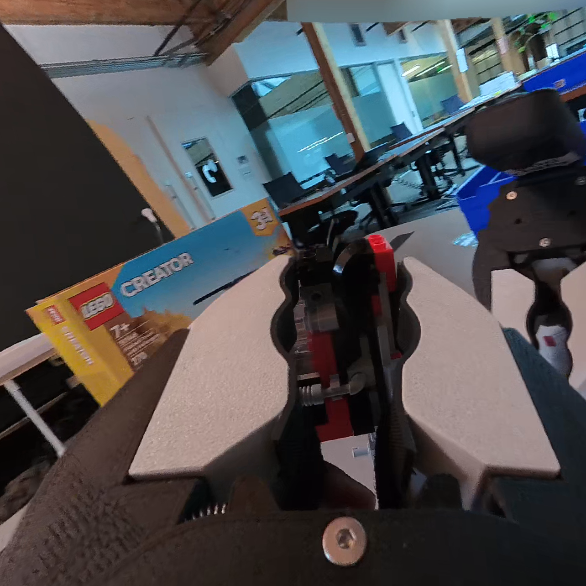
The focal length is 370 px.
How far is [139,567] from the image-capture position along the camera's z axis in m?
0.051

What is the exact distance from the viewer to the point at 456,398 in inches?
2.75

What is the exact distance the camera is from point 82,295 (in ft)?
1.079

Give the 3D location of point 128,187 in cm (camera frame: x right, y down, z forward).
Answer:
(-19.7, -13.1, 49.6)

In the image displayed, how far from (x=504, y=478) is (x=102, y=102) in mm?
5548

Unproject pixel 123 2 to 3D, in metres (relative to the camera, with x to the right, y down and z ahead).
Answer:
(-1.768, -3.152, 4.302)

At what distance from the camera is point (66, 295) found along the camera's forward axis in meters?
0.321

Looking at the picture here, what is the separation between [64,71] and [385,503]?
5.342 m

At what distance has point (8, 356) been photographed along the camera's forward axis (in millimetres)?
363

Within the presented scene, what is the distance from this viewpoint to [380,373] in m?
0.129

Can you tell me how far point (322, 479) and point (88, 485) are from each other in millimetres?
65

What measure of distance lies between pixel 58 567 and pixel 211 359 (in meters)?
0.041

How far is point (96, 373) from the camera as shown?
13.49 inches

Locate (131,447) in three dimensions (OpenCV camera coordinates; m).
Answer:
(-0.027, 0.027, 0.071)

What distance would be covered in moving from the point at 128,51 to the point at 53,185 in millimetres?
5297

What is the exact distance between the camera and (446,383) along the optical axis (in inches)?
2.88

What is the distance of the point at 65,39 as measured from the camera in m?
4.270
